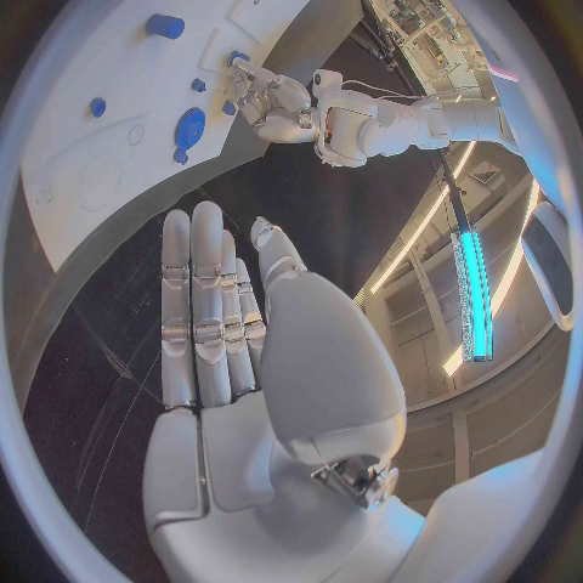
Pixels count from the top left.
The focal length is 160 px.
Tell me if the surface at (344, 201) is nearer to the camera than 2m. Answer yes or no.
Yes.
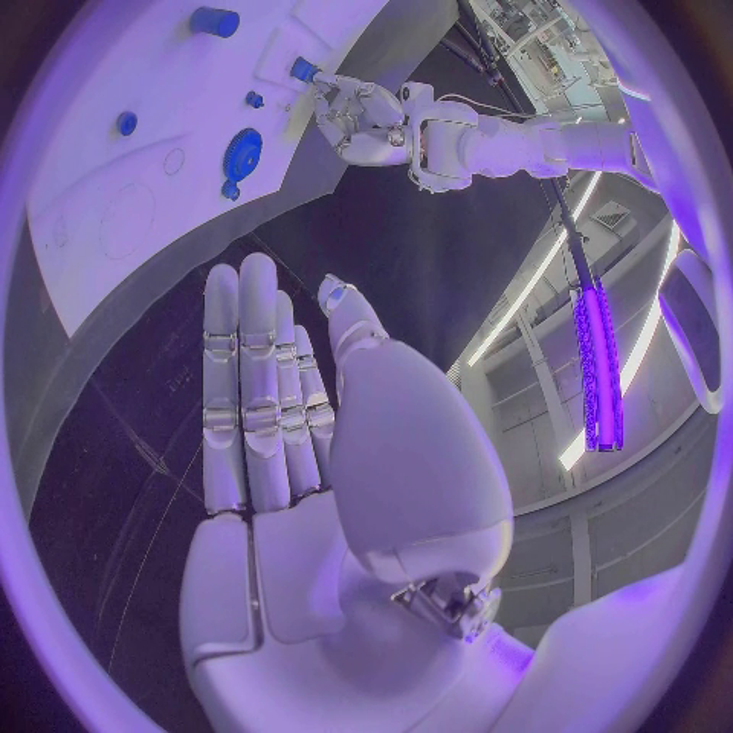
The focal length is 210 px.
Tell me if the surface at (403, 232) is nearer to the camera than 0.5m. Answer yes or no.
No.
